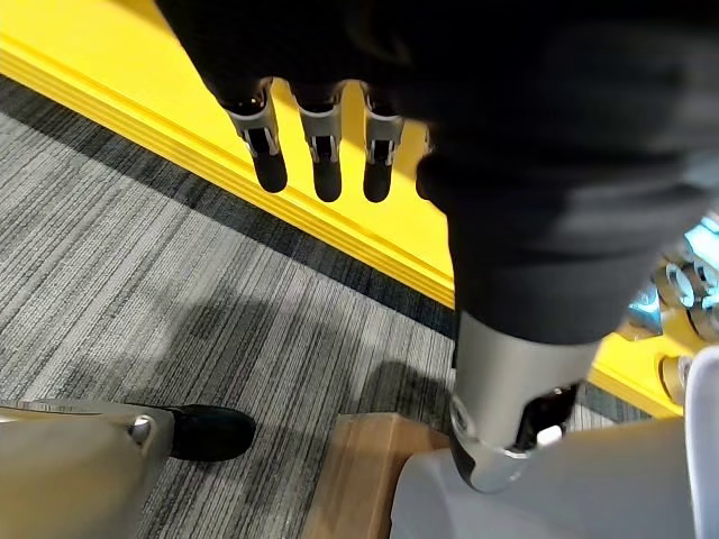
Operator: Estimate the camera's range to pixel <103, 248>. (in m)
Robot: Approximately 0.492 m.
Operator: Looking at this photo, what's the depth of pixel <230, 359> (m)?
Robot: Approximately 0.501 m.
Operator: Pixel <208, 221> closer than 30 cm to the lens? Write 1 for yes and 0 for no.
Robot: 0
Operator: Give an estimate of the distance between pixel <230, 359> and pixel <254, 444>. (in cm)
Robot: I get 12.3 cm.
